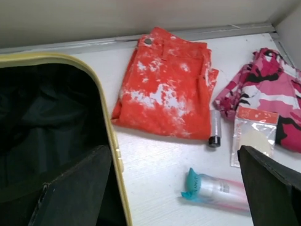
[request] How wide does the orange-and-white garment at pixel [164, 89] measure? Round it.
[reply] ~22 cm.
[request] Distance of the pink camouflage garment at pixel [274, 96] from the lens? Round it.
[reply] ~69 cm.
